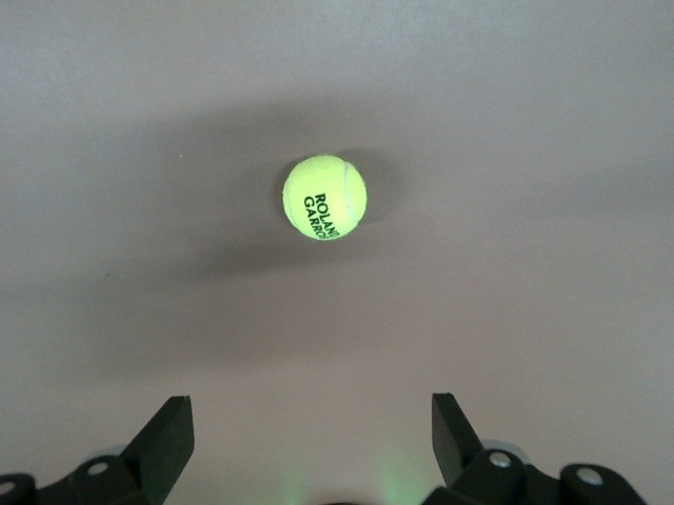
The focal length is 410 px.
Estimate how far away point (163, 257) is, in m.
0.398
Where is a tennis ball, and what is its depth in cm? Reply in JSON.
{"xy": [323, 189], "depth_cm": 31.5}
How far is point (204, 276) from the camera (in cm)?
40.8
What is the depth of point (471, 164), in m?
0.356
